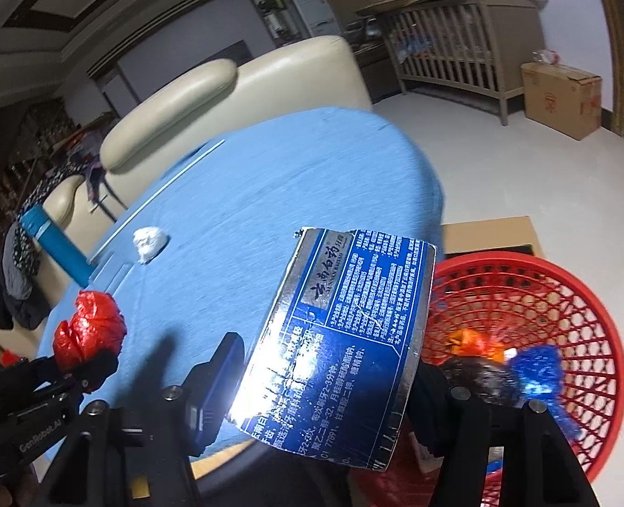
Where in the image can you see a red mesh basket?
(584, 352)

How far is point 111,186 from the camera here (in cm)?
75.8

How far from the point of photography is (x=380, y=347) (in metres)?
0.092

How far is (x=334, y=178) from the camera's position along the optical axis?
32.3 centimetres

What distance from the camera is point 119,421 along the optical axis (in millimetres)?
60

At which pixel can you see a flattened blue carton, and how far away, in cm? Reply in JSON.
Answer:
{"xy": [345, 342], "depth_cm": 9.4}

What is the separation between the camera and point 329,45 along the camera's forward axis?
695mm

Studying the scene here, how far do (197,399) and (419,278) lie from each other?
89mm

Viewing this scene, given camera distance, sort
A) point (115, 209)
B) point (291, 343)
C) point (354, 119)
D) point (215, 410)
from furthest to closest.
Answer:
point (115, 209) > point (354, 119) > point (291, 343) > point (215, 410)

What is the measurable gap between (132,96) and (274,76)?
4238 mm

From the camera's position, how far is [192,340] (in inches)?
9.11

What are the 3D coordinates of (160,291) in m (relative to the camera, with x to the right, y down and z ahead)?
(-0.189, 0.047, 0.314)

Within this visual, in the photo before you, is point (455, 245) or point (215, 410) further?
point (455, 245)

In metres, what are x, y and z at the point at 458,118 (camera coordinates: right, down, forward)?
(0.996, -0.929, 1.582)

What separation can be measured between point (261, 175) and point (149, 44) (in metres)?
4.704

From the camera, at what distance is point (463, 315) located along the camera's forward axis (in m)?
0.258

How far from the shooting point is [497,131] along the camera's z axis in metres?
1.319

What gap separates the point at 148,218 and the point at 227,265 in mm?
402

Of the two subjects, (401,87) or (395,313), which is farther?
(401,87)
